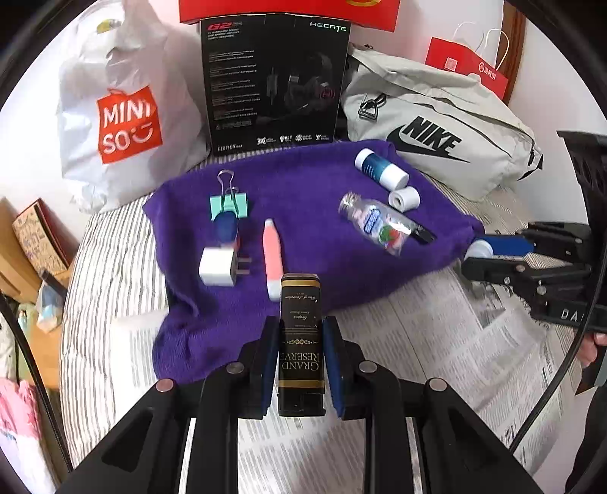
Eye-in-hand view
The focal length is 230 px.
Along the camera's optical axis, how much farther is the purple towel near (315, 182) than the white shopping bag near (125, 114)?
5.3 inches

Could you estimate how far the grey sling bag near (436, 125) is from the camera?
10.7 inches

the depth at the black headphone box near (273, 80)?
10.0 inches

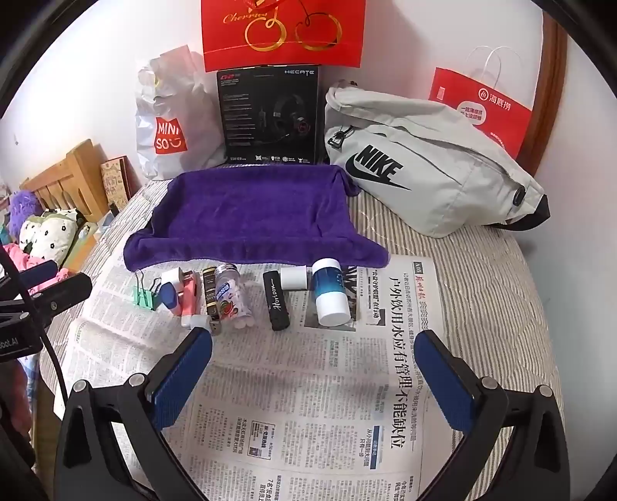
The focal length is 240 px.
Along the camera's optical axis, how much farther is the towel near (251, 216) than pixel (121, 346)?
6.7 inches

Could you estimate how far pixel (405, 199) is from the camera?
14.0 inches

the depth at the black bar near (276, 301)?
10.8 inches

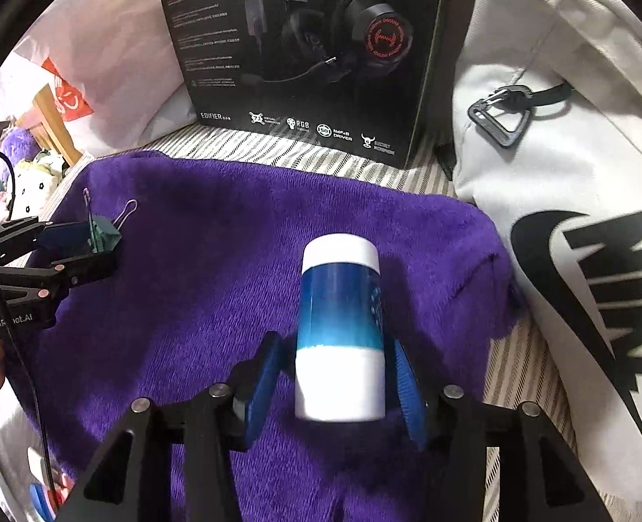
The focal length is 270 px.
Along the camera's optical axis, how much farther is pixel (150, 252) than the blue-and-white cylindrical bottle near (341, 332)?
2.5 inches

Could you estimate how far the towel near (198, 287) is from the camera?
5.7 inches

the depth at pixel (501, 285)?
4.0 inches

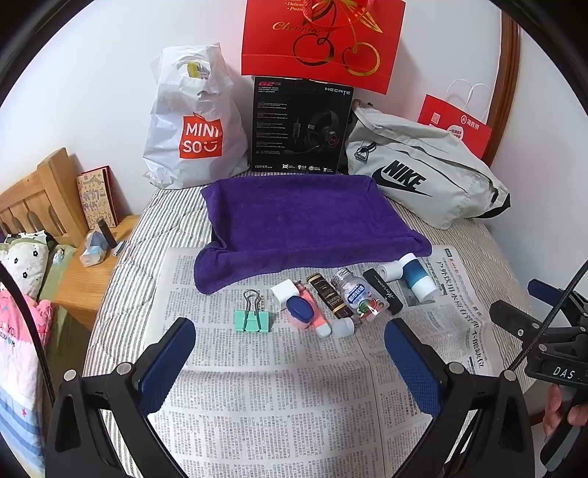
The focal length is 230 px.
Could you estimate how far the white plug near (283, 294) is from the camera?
10.7 inches

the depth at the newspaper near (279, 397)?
7.8 inches

